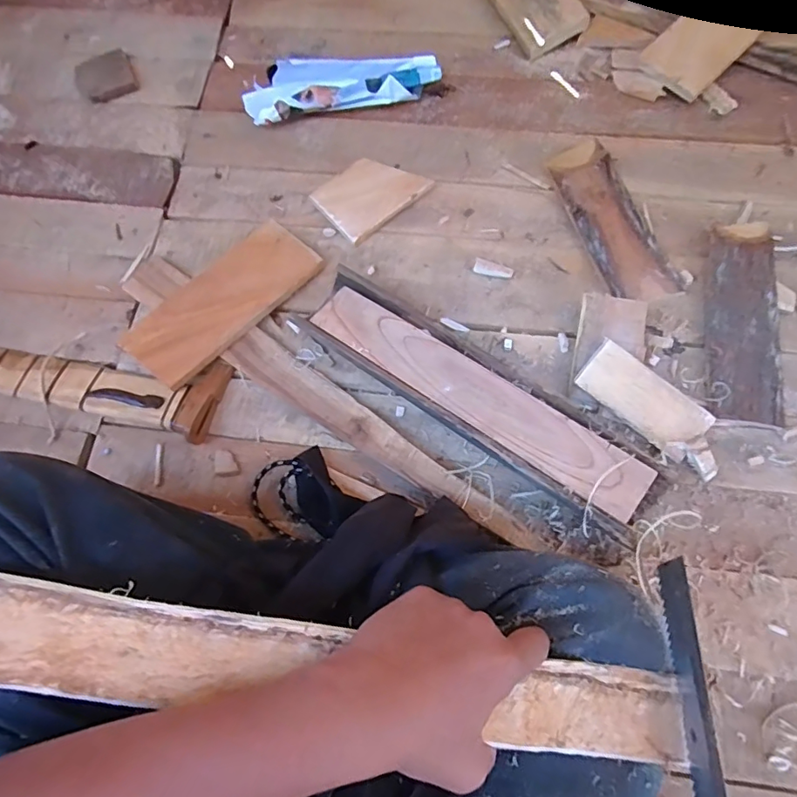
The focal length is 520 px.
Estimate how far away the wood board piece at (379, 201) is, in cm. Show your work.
Opposite edges: (341, 235), (422, 175)
True size ≈ 13.1 cm
Apparent size = √((422 − 341)² + (235 − 175)²) = 101 px
Depth = focal length × true size / apparent size = 520 × 13.1 / 101 = 67.4 cm
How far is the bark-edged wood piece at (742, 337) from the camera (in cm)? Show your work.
Opposite edges: (735, 224), (746, 421)
True size ≈ 22.6 cm
Apparent size = √((746 − 735)² + (421 − 224)²) = 197 px
Depth = focal length × true size / apparent size = 520 × 22.6 / 197 = 59.7 cm
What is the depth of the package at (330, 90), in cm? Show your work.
Opposite edges: (242, 98), (441, 66)
True size ≈ 27.9 cm
Apparent size = √((441 − 242)² + (98 − 66)²) = 202 px
Depth = focal length × true size / apparent size = 520 × 27.9 / 202 = 71.8 cm
